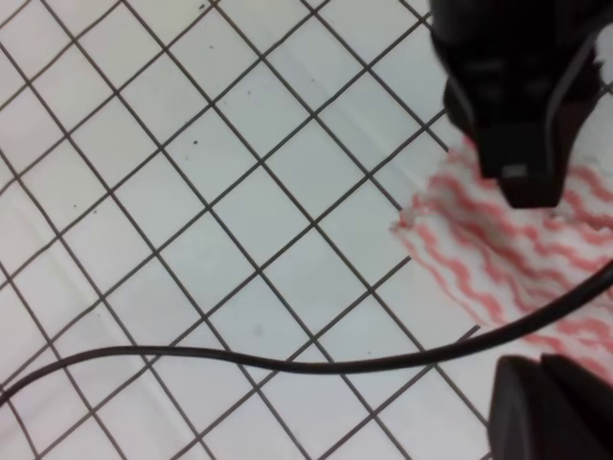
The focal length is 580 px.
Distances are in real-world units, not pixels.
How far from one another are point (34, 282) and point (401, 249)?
0.698ft

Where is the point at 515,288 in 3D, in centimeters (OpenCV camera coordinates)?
(10.6, 2.0, 28.4)

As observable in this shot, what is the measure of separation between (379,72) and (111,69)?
0.163m

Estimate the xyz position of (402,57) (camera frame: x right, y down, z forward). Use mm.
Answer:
(59, -106, 326)

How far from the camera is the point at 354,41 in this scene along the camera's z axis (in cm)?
33.3

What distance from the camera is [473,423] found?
0.930 feet

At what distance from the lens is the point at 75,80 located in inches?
14.22

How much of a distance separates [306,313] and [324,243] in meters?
0.039

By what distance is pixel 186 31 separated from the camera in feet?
1.161

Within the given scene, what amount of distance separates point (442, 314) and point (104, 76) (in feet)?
0.800

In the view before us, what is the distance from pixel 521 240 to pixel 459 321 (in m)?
0.050

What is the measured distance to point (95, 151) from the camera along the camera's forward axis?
351 millimetres

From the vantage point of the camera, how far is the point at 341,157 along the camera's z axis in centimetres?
32.3

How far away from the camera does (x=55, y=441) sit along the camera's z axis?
1.059ft

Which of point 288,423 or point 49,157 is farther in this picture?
point 49,157

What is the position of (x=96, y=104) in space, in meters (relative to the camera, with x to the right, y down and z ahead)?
(-0.121, -0.086, 0.356)

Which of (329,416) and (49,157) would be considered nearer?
(329,416)

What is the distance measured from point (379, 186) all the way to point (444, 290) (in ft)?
0.214

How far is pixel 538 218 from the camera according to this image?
0.288 meters

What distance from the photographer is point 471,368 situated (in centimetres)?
28.8
